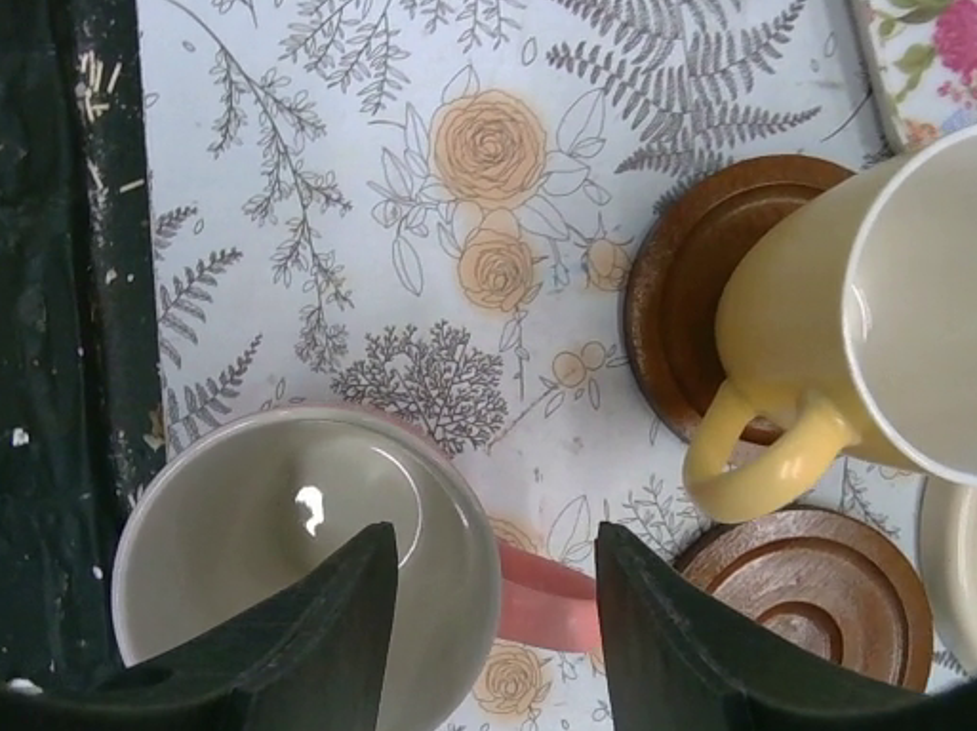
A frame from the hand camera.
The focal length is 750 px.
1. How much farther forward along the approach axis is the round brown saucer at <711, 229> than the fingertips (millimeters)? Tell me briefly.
Still 138 mm.
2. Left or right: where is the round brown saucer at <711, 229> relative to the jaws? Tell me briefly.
Right, judging by the image.
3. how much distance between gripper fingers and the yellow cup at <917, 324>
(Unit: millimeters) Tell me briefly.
Something like 152 mm.
